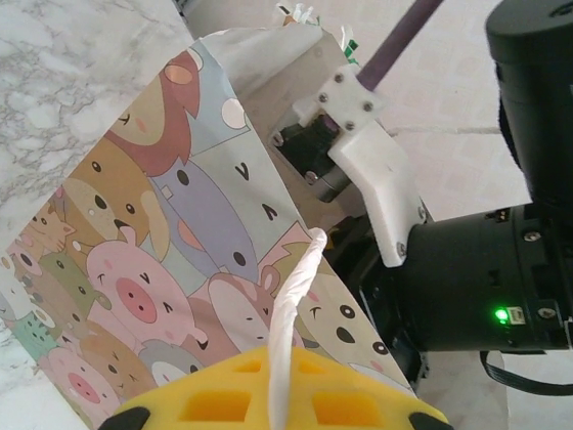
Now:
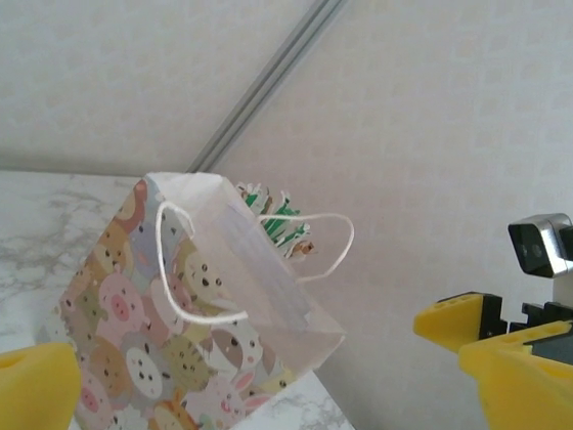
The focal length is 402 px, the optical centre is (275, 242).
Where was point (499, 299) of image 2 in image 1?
moved
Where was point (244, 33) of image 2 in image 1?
out of view
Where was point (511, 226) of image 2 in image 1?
moved
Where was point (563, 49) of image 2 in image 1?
out of view
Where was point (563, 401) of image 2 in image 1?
on the gripper
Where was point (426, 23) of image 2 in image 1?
out of view
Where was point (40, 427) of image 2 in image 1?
on the gripper
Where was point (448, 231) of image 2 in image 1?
hidden
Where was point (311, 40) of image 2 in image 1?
out of view
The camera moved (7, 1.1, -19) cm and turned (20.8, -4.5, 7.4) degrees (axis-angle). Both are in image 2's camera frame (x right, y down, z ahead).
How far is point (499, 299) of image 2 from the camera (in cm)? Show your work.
Match in image 1: it moved, so can't triangulate
Depth: about 33.3 cm
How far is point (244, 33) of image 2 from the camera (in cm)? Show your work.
Match in image 1: out of view, so can't triangulate
Depth: about 69.3 cm
